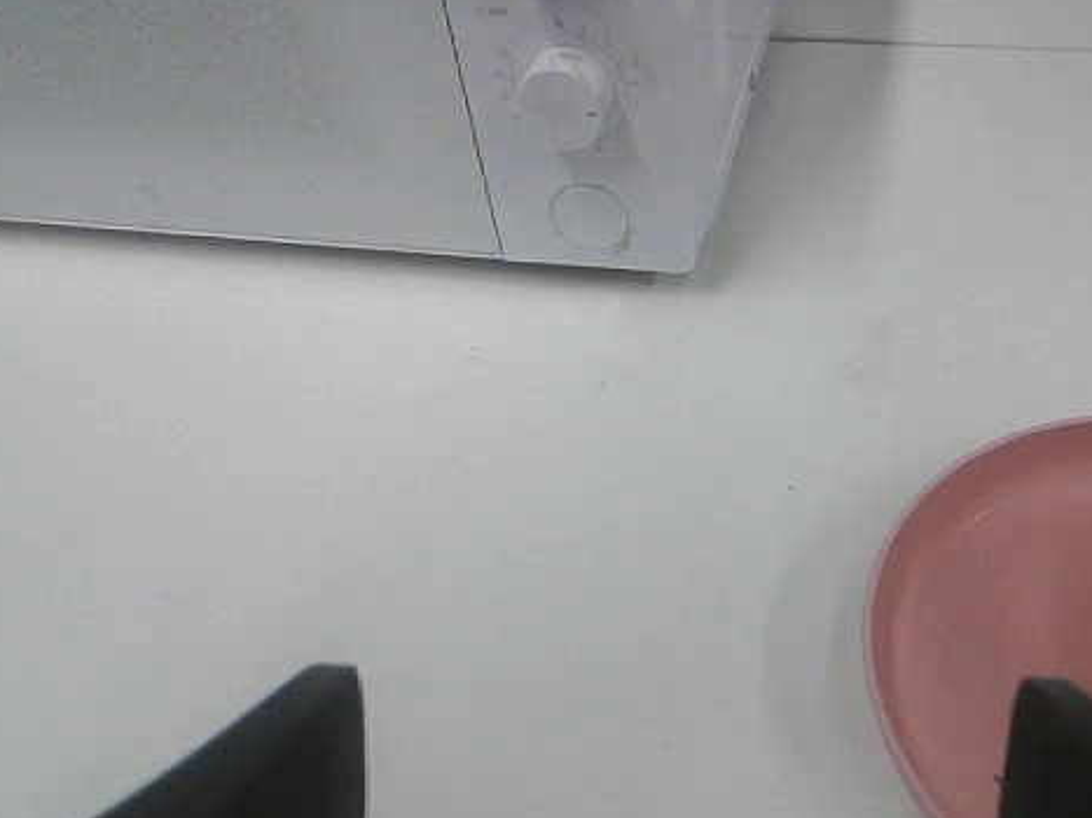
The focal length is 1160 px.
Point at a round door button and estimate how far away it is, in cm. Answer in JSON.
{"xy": [588, 213], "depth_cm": 51.8}
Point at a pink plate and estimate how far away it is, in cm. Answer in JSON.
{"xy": [992, 573], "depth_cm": 42.0}
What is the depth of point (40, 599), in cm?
44.8
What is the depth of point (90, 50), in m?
0.501
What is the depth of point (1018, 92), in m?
0.636
